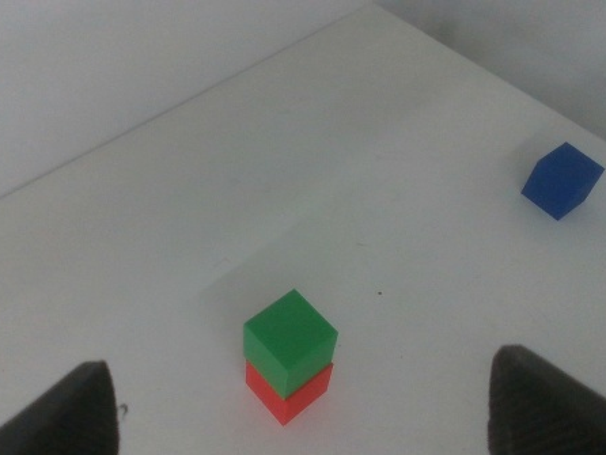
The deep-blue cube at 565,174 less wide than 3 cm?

No.

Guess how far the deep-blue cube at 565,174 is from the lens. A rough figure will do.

62 cm.

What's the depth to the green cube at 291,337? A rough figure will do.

43 cm.

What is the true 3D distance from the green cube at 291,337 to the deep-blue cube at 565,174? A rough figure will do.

36 cm.

